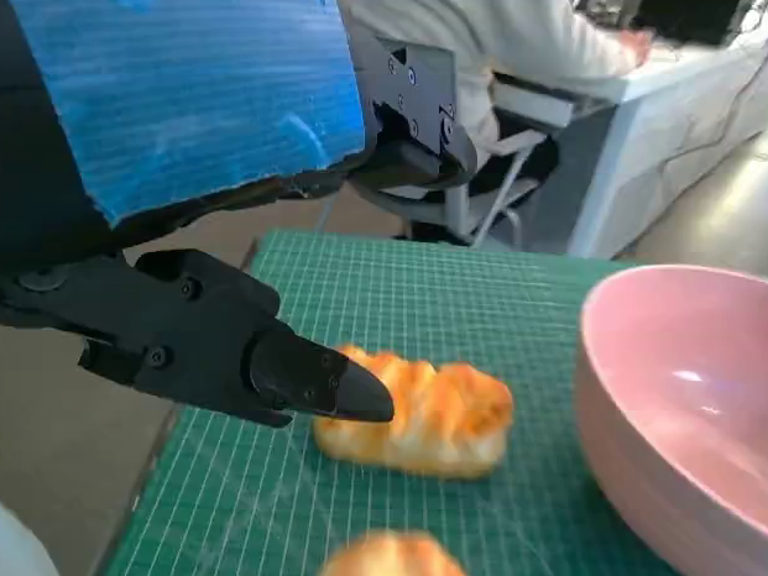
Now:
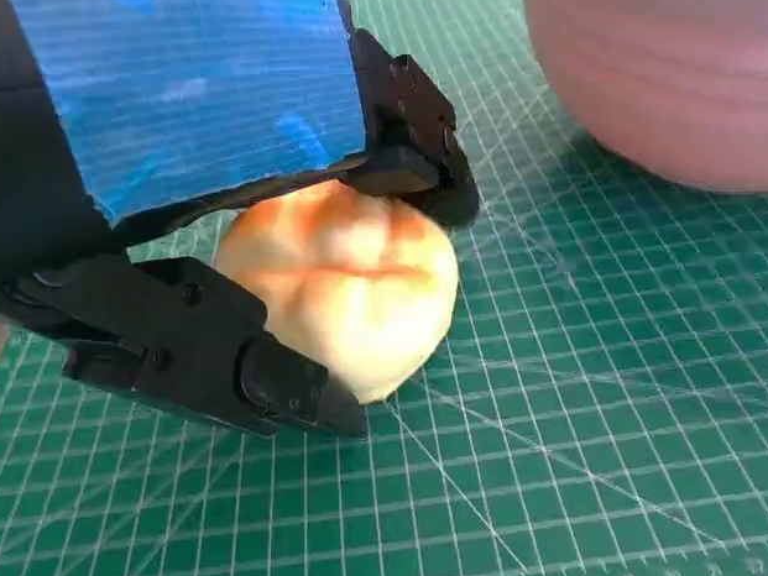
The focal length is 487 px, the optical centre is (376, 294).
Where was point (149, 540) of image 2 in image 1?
out of view
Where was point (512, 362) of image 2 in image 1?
out of view
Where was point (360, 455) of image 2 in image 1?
out of view
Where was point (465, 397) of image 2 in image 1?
out of view
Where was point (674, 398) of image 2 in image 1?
out of view
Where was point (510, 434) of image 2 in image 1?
out of view
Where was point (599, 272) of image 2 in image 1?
out of view
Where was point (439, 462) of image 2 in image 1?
out of view
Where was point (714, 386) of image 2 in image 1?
out of view
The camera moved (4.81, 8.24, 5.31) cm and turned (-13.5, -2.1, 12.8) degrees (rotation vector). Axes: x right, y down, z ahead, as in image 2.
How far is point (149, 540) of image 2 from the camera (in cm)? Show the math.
Same point in image 1: out of view, so can't triangulate
Depth by eye: about 13.0 cm
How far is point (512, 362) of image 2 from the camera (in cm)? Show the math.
Same point in image 1: out of view, so can't triangulate
Depth by eye: about 15.5 cm
